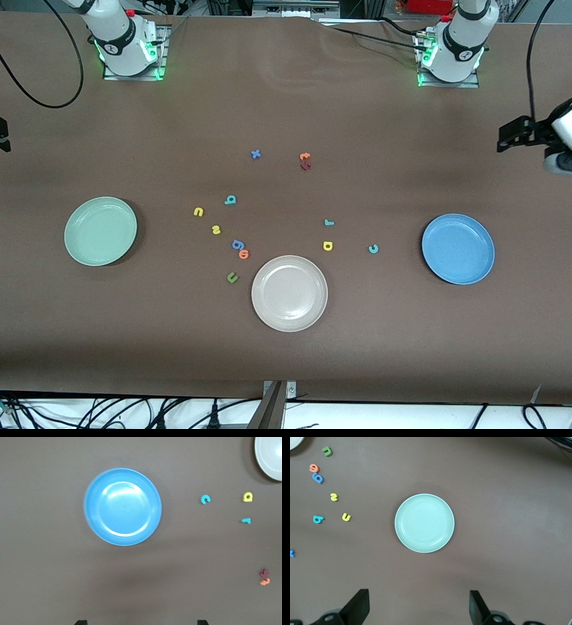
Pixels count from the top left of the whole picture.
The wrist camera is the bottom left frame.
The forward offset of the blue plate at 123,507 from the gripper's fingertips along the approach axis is 34.8 centimeters.
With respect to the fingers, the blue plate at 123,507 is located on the left.
